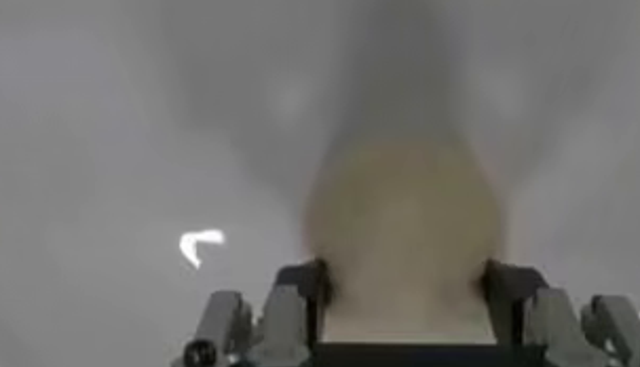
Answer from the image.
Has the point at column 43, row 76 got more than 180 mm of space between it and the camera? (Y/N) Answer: Y
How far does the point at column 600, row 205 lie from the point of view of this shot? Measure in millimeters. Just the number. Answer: 261
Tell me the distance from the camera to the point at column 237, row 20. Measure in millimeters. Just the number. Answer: 253
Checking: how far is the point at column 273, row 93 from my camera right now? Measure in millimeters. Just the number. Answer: 257
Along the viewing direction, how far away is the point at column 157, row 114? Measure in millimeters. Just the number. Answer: 255
